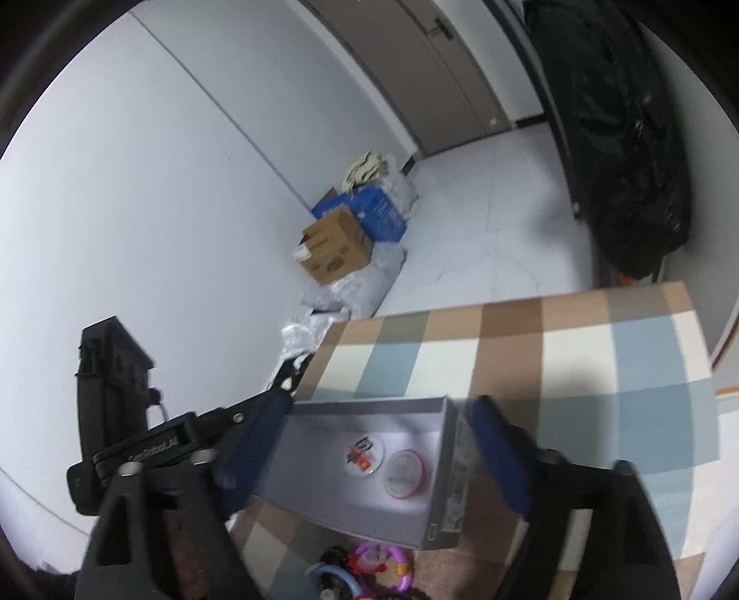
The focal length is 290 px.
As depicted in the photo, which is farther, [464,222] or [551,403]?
[464,222]

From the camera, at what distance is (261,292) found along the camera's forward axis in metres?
1.087

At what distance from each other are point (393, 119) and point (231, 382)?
2265 mm

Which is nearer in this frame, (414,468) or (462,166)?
(414,468)

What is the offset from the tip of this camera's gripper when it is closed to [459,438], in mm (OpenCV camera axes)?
(53, 41, 41)

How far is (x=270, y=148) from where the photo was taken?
111.9 centimetres

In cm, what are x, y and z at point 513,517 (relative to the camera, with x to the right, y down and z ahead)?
(9.0, 12.9, 13.8)

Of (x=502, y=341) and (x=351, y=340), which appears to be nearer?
(x=502, y=341)

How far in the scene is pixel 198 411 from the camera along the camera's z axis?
2.770 ft

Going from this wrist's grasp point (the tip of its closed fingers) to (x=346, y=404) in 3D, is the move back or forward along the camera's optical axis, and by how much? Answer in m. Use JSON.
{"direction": "forward", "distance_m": 0.084}

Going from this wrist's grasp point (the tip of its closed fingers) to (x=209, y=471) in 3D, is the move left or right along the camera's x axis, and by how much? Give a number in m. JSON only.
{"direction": "left", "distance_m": 0.053}

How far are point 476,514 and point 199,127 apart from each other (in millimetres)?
1422

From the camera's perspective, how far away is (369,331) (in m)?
0.356

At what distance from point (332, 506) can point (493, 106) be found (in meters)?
2.441

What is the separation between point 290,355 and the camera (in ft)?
3.726

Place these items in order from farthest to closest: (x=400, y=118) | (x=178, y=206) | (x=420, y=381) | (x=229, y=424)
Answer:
(x=400, y=118) → (x=178, y=206) → (x=420, y=381) → (x=229, y=424)

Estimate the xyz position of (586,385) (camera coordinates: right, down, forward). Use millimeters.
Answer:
(155, 47, 165)

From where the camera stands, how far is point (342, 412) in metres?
0.230

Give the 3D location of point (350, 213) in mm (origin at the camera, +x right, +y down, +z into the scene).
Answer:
(-113, -463, 1158)

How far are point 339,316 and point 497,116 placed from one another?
196.1cm

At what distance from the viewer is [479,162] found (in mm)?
1545

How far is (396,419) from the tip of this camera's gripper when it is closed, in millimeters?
94

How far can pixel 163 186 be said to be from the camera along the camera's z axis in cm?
74.2

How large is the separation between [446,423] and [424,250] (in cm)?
112.8

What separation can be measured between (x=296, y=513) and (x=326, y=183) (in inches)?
60.42

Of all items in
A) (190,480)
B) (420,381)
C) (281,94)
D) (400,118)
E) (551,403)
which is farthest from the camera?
(400,118)

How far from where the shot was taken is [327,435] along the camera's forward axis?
275mm
